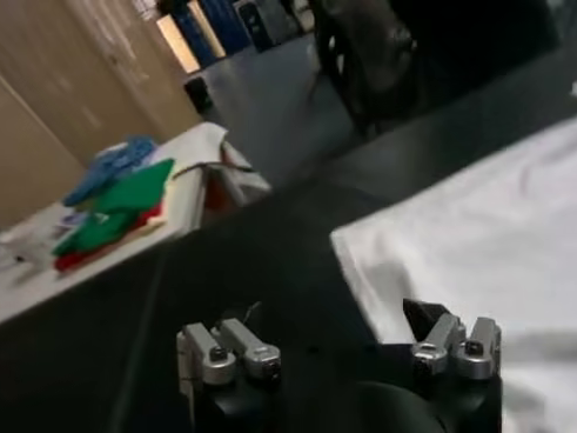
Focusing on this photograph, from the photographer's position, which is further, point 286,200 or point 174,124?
point 174,124

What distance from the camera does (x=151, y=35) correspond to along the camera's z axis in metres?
2.32

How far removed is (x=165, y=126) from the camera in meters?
2.13

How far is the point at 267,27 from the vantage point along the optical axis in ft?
18.67

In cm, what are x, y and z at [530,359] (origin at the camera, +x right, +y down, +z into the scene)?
(17.0, 10.0, 25.5)

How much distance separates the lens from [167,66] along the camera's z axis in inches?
93.40

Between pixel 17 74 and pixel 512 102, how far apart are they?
2.17 m

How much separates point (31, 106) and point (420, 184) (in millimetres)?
2138

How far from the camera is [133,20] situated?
7.227 feet

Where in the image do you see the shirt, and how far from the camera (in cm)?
(555,200), 34.3 cm

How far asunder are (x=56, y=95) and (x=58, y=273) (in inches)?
59.49

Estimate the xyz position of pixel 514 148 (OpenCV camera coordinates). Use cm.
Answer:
(25.8, -7.7, 42.0)

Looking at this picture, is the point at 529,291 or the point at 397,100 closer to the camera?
the point at 529,291

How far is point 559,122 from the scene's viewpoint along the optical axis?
426 millimetres

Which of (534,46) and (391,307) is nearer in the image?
(391,307)

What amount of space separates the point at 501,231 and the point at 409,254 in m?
0.09

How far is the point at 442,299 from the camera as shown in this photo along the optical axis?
1.057 ft

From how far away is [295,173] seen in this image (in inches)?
97.19
